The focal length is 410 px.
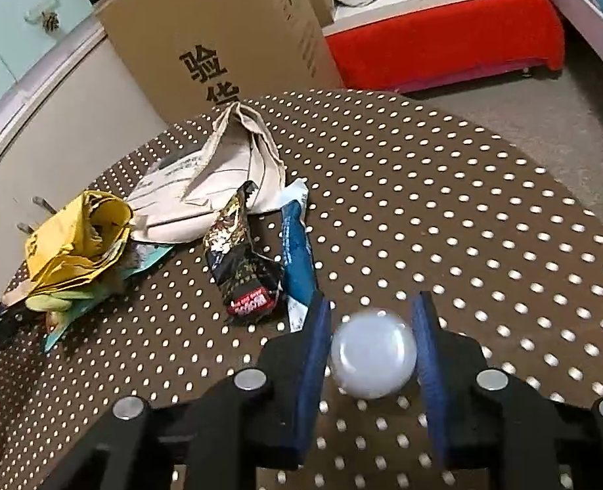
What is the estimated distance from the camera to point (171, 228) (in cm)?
25.6

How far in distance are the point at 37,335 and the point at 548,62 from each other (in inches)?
59.44

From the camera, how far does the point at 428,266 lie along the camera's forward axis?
0.180 m

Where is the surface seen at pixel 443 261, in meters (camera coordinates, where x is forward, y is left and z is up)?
(0.179, -0.065, -0.008)

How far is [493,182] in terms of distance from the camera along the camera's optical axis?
0.620ft

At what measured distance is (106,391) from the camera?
0.740 feet

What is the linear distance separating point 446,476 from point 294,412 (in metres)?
0.089

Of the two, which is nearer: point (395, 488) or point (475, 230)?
point (395, 488)

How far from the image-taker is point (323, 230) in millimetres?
222

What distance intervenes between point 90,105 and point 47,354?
0.807 m

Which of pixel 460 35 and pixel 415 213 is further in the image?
pixel 460 35

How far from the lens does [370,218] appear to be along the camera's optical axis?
213 millimetres

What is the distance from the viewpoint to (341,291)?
0.638 ft

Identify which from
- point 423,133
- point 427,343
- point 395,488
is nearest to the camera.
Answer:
point 427,343

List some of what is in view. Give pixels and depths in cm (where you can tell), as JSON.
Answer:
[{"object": "small white bottle", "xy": [374, 354]}, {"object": "blue tube", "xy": [297, 257], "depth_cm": 20.1}, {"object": "dark snack wrapper", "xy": [238, 257], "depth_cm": 21.3}]

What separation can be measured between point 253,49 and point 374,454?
958mm

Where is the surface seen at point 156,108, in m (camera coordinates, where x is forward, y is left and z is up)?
(1.086, 0.438, 0.383)

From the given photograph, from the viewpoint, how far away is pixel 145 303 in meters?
0.255
